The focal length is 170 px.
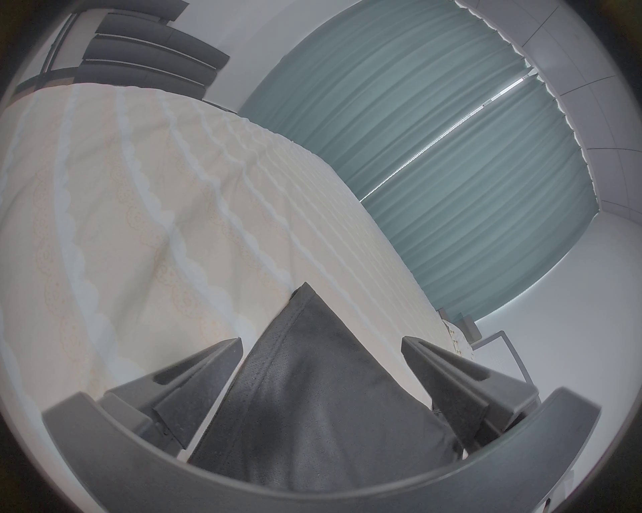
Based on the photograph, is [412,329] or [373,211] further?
[373,211]

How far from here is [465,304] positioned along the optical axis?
1.431 metres

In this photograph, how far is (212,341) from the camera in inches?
3.87

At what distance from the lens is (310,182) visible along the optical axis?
1.625ft

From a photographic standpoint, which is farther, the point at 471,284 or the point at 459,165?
the point at 471,284

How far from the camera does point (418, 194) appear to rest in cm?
124.2

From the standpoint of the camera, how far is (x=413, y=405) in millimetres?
211

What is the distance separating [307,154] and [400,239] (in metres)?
1.041

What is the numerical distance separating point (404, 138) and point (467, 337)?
1869mm

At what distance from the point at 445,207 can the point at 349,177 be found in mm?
839

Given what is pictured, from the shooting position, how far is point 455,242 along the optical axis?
1.258 meters

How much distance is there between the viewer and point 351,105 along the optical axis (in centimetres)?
116.5

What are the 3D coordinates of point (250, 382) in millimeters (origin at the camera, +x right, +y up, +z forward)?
(-45, -82, 94)

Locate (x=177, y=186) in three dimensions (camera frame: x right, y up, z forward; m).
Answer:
(-0.144, 0.072, 0.136)

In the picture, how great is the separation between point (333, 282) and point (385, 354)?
5.90 inches

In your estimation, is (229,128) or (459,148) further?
(459,148)

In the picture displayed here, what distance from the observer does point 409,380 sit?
0.262 meters

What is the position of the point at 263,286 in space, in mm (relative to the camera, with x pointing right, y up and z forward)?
(-54, -28, 159)

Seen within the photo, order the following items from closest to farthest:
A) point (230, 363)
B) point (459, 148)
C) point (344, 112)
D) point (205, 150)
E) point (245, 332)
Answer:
point (230, 363)
point (245, 332)
point (205, 150)
point (459, 148)
point (344, 112)

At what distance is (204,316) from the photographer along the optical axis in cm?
10.4

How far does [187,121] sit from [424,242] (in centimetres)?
159.5

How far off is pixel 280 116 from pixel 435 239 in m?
1.829

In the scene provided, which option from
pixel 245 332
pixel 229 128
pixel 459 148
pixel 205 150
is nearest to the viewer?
pixel 245 332
